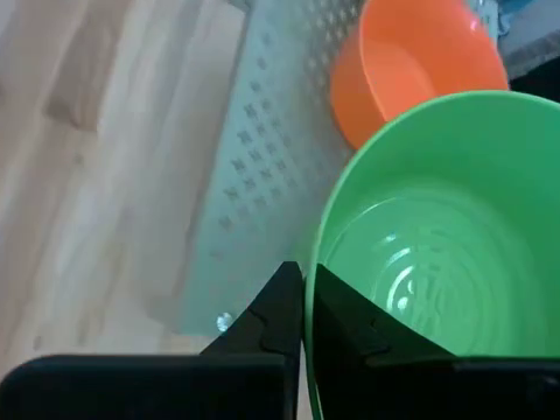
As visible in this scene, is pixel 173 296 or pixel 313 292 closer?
pixel 313 292

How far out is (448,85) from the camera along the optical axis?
252mm

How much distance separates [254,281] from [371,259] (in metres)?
0.071

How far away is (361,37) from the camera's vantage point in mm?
189

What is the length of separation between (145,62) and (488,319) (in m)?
0.313

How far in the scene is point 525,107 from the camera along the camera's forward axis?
0.379ft

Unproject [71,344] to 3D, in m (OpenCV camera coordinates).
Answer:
(-0.148, 0.095, 0.260)

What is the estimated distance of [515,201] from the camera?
137mm

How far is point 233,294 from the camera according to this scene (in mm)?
181

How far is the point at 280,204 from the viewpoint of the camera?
0.663 feet

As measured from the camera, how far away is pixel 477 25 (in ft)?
0.760

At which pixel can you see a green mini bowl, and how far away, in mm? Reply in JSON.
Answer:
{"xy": [475, 233], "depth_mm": 143}

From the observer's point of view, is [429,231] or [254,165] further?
[254,165]

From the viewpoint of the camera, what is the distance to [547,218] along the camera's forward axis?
5.27 inches

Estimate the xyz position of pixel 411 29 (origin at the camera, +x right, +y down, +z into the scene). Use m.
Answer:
(0.081, -0.111, 0.237)

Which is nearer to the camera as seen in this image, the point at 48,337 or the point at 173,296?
the point at 48,337

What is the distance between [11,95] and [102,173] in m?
0.084

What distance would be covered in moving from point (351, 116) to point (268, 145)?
49mm
